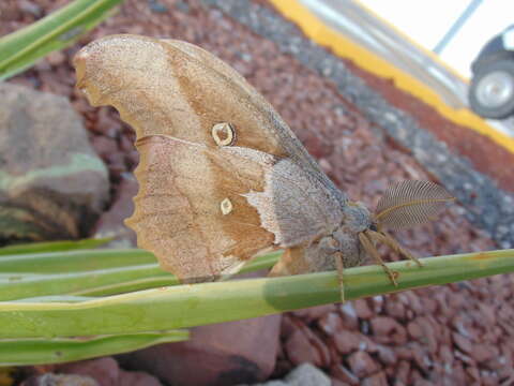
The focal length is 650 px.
As seen in the photo, which lies farther from the camera: point <43, 27> or point <87, 79>? point <43, 27>
Of point <266, 217> and point <69, 119>, which lies nearer to the camera? point <266, 217>
Estimate the distance between the camera and the large brown moth located at <231, 167>. Measure in inches. 5.4in
How far is point <69, 119> from the large brown moth located at <231, 167>? Measure in inches. 3.3in
